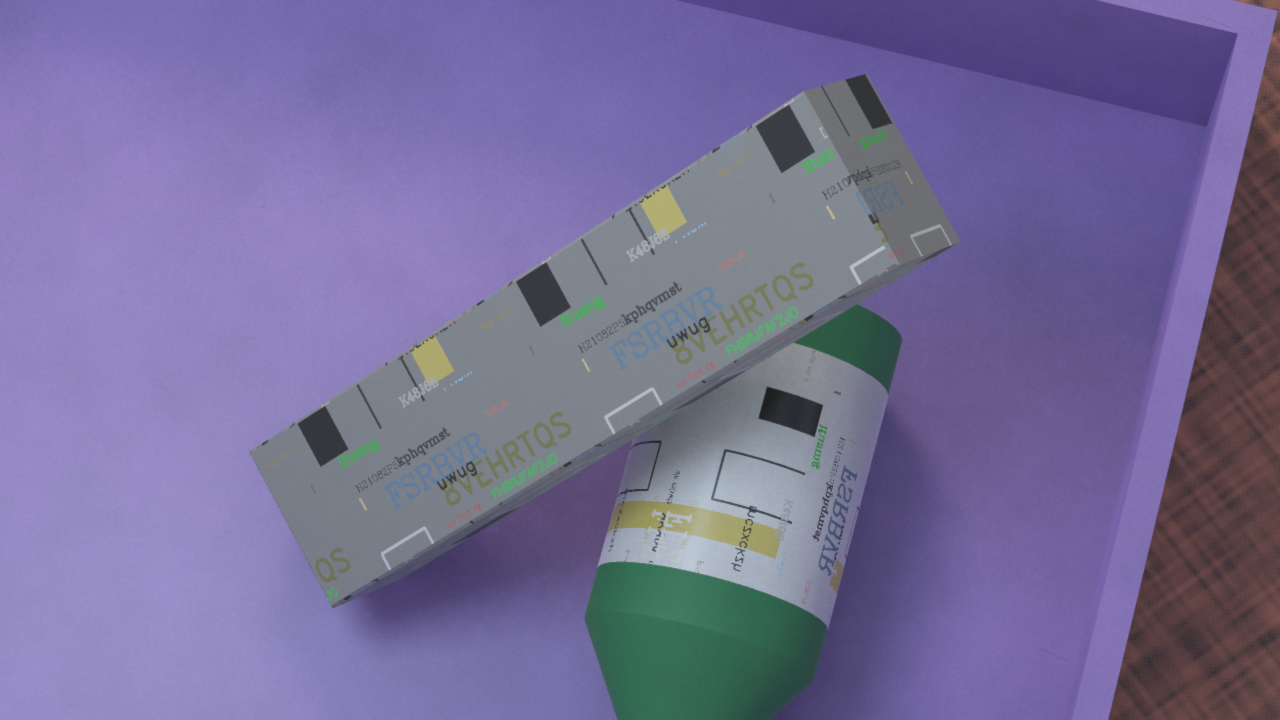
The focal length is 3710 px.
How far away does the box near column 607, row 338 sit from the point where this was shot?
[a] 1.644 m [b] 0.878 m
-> [b] 0.878 m
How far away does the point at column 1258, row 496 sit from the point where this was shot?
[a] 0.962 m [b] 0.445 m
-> [a] 0.962 m
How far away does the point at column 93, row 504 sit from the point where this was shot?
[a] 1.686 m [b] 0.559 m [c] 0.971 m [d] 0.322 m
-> [c] 0.971 m
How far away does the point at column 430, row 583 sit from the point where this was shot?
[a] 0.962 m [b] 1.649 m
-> [a] 0.962 m
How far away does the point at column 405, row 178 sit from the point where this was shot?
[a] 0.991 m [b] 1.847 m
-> [a] 0.991 m
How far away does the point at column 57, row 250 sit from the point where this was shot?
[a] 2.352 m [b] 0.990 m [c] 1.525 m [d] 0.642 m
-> [b] 0.990 m
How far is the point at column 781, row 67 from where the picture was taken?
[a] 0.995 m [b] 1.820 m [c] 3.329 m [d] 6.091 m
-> [a] 0.995 m
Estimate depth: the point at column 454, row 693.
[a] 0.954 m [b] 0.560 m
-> [a] 0.954 m
